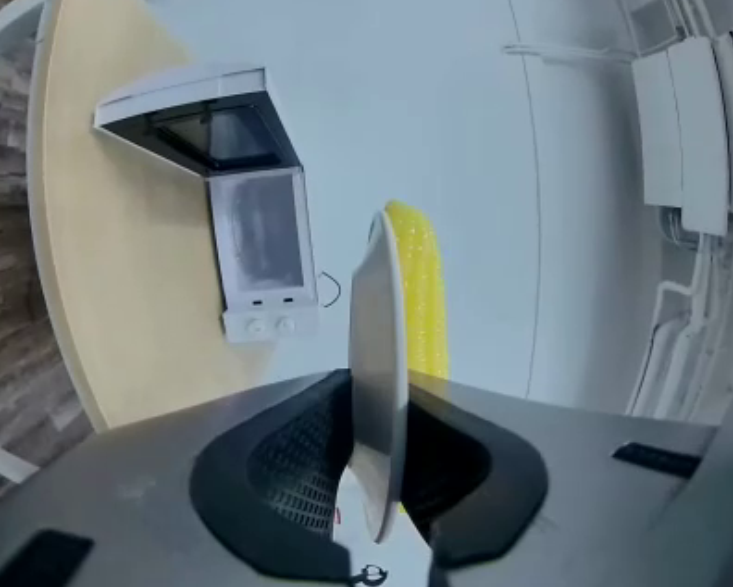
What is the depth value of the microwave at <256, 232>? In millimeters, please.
Roughly 607 mm

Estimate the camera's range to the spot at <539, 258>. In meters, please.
Roughly 1.331 m

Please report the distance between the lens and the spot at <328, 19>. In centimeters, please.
Roughly 83.2 cm

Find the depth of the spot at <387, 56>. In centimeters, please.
Roughly 92.2 cm

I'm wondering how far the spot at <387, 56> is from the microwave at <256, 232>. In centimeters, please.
Roughly 98.9 cm

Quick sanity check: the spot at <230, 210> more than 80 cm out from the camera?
No

